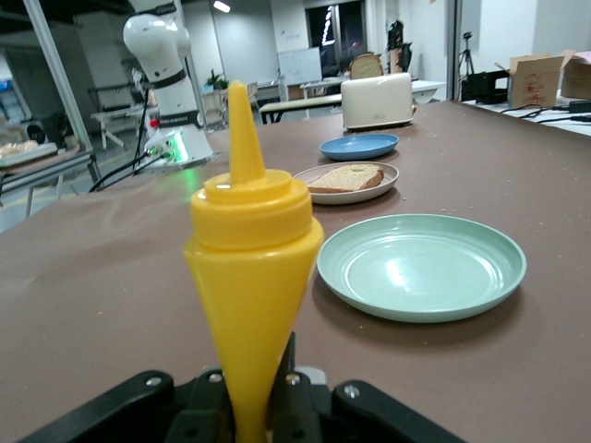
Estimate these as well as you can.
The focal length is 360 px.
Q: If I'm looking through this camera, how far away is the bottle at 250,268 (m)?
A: 0.10 m
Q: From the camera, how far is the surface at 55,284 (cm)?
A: 46 cm
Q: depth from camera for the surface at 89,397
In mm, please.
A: 277 mm
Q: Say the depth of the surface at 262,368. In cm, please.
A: 11 cm
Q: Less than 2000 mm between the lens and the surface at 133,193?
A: yes
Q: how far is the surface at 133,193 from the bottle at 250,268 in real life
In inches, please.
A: 32 in
